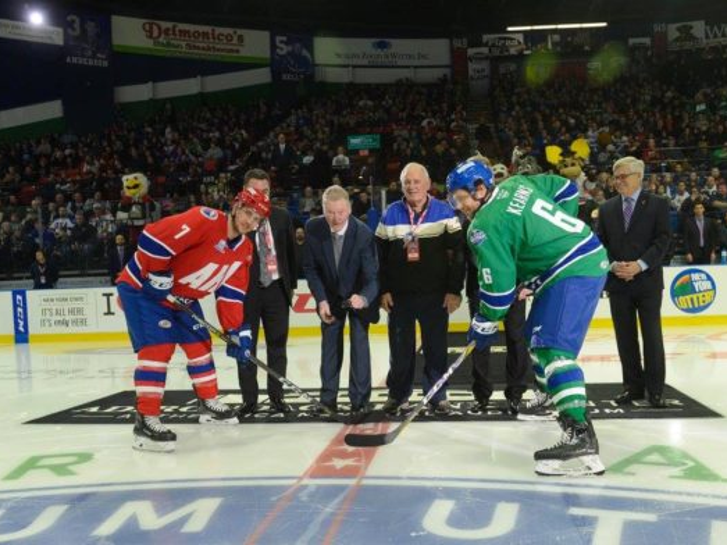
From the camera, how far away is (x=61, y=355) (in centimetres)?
961

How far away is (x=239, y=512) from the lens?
10.5ft

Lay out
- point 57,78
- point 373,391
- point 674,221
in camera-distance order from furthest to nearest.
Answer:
point 57,78, point 674,221, point 373,391

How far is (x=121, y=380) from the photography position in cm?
725

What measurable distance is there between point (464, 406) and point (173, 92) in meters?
20.9

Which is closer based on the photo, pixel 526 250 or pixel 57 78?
pixel 526 250

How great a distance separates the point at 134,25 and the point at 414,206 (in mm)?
20698

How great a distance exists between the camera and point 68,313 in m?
11.3

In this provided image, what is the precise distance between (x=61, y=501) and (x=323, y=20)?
23994 mm

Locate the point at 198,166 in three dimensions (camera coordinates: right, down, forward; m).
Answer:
(-4.24, -2.72, 19.90)

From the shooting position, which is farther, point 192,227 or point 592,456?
point 192,227

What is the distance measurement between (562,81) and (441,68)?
4.16 meters

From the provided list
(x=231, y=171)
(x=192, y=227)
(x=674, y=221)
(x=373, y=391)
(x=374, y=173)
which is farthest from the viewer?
(x=231, y=171)

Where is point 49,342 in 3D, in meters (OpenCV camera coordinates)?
(-4.54, 1.02, 11.25)

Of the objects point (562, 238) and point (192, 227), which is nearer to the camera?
point (562, 238)

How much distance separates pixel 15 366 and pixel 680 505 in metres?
7.61

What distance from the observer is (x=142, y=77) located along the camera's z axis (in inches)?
928

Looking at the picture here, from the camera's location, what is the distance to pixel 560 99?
22.3 metres

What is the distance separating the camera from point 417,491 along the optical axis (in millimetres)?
3431

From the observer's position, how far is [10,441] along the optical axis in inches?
188

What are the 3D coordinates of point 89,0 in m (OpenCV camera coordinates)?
(-7.83, -7.77, 22.22)

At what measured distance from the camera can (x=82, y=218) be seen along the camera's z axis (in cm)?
1192

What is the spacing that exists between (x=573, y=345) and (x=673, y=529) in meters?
0.96
